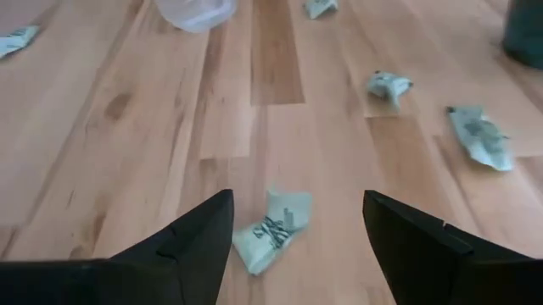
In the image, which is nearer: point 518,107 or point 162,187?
point 162,187

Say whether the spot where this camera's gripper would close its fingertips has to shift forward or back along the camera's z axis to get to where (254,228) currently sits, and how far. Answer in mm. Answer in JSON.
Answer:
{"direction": "forward", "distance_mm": 45}

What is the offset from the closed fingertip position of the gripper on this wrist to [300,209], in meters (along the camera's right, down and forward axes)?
(0.004, 0.015, 0.056)

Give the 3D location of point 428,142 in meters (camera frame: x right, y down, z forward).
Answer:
(0.108, -0.008, 0.194)

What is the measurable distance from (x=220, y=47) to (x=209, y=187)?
159 mm

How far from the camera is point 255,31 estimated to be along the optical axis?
0.943ft

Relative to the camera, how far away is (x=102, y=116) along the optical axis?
0.712 feet

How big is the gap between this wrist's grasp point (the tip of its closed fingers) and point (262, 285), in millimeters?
61

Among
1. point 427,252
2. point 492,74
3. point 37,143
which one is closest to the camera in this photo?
point 427,252

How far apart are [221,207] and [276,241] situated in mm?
73

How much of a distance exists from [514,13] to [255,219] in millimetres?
271

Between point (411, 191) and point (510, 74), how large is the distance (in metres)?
0.17

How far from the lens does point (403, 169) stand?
18.2 cm

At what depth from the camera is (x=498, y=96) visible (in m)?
0.22

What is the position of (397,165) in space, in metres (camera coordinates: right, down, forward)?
(0.080, 0.008, 0.183)

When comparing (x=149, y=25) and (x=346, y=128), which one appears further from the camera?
(x=149, y=25)

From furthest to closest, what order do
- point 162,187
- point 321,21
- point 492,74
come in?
point 321,21 > point 492,74 > point 162,187

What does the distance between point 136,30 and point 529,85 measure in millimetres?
375

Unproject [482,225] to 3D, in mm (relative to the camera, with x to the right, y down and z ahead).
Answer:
(118, 42, 157)

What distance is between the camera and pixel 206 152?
7.62 inches

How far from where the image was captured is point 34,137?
204 mm

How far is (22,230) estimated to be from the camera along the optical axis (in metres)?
0.16

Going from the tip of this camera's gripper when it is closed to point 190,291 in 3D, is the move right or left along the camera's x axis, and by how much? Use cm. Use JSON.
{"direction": "left", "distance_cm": 3.1}

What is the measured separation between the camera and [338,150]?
0.19 meters

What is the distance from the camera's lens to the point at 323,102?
22.1 centimetres

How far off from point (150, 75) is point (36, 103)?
9.3cm

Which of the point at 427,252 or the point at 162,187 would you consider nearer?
the point at 427,252
